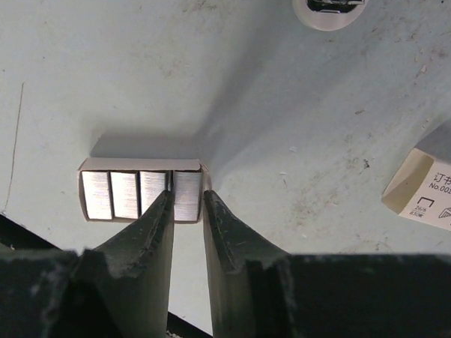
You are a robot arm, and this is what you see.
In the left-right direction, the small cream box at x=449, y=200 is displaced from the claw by 11.8 centimetres right.
